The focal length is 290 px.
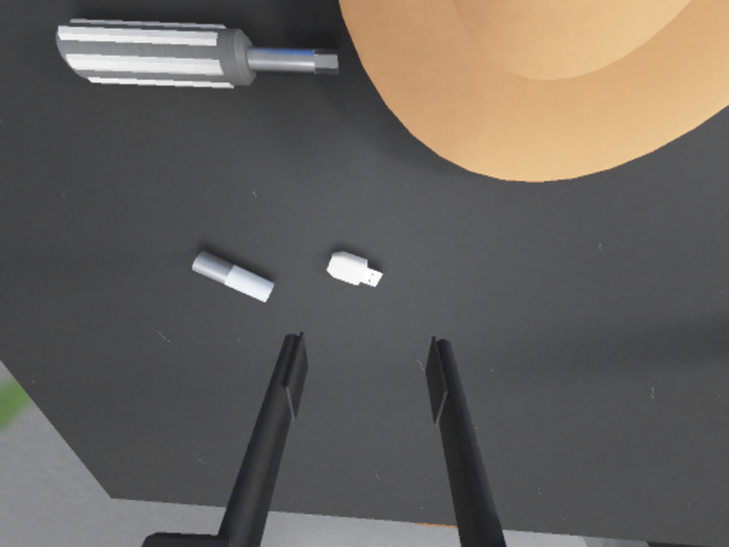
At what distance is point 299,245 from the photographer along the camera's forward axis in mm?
192

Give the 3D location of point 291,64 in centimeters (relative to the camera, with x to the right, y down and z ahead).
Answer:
(-3.1, -9.0, 12.6)

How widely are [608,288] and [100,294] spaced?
1.204 ft

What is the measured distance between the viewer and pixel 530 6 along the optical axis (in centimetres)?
12.3

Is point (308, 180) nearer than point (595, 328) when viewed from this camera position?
Yes

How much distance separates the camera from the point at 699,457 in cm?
33.3

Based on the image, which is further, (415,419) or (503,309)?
(415,419)

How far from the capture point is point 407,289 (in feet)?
0.69

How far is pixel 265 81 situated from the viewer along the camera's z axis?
142mm

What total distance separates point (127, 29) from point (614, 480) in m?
0.60

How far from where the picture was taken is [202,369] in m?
0.26

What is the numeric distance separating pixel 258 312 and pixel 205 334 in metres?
0.05

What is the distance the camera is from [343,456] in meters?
0.35

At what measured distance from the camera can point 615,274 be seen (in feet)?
0.65

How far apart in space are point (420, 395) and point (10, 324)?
1.143 ft

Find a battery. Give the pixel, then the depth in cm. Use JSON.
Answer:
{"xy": [232, 275], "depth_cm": 19.1}

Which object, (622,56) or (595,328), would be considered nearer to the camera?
(622,56)

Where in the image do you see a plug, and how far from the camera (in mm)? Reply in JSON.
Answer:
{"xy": [353, 269], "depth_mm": 189}

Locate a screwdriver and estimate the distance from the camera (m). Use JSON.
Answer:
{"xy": [178, 54], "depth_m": 0.120}

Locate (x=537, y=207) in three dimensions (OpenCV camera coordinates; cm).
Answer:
(10.3, -3.9, 17.4)
